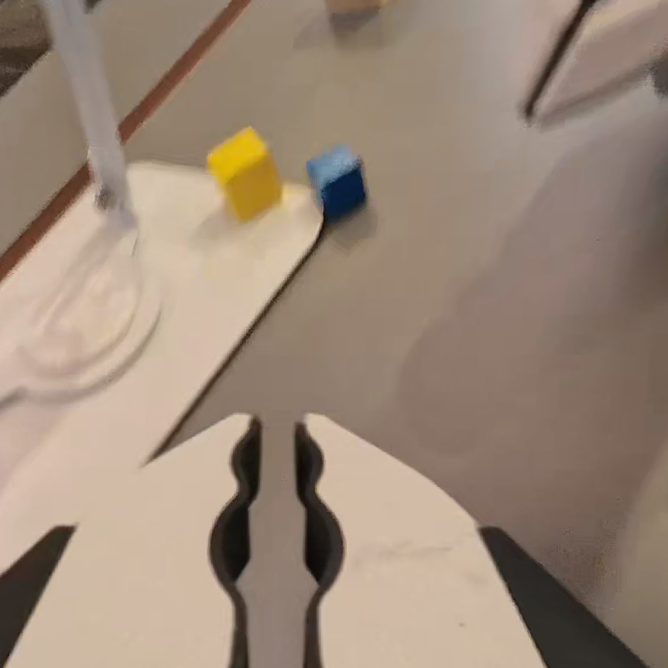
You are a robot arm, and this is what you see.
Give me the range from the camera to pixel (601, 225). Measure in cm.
About 27.3 cm
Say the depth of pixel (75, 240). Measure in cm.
About 36.3 cm
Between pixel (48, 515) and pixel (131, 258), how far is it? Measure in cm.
About 14.4 cm
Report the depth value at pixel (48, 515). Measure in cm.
About 23.7 cm
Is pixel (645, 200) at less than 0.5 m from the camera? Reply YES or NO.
YES
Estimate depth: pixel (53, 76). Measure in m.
About 0.528 m
